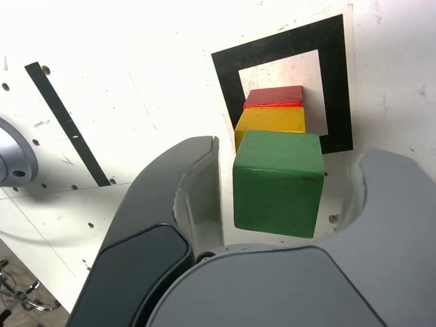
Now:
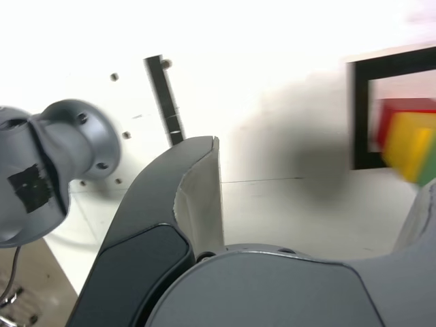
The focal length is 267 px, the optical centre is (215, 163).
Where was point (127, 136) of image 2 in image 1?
[37, 143]
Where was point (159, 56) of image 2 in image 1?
[37, 63]
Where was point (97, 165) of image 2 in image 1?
[14, 173]
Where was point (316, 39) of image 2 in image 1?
[172, 32]
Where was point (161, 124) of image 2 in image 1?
[62, 129]
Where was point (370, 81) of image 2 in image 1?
[239, 71]
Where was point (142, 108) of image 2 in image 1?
[40, 115]
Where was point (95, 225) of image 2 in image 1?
[39, 226]
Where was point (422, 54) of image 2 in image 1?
[279, 40]
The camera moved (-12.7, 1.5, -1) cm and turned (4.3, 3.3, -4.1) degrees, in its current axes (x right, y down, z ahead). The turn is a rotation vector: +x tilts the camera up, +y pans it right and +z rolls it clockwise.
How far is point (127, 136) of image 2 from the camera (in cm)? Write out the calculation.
In image 1: (37, 143)
Lens distortion: small
Without the rotation = (37, 143) rotated by (-4.3, -3.3, 4.1) degrees = (16, 149)
Disparity in x = 16 - 127 = -111 px
Pixels from centre = 16 - 215 = -199 px
Depth = (focal length * move right - pixels from centre * move ahead) / disparity = (267 * (-12.7) - (-199) * (-1)) / (-111) = (-3390.9 - 199) / (-111) = -3589.9 / (-111) = 32.3 cm
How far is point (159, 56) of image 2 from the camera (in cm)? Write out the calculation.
In image 1: (37, 63)
Lens distortion: small
Without the rotation = (37, 63) rotated by (-4.3, -3.3, 4.1) degrees = (26, 69)
Disparity in x = 26 - 159 = -133 px
Pixels from centre = 26 - 215 = -189 px
Depth = (focal length * move right - pixels from centre * move ahead) / disparity = (267 * (-12.7) - (-189) * (-1)) / (-133) = (-3390.9 - 189) / (-133) = -3579.9 / (-133) = 26.9 cm
